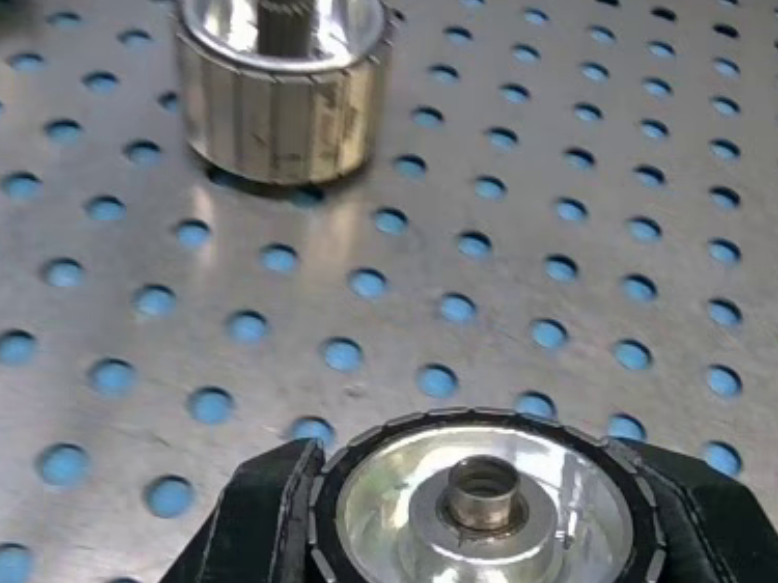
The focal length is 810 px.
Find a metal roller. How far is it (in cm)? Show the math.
Location: (285, 38)
Edge pixels: (179, 69), (386, 69)
Size in pixels = 386 - 179 = 207 px
Actual size: about 3.6 cm
Distance from the camera = focal length * actual size / size in pixels = 810 * 3.6 / 207 = 14.1 cm
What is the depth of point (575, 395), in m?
0.133
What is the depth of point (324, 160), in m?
0.146
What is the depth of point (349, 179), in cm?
15.5
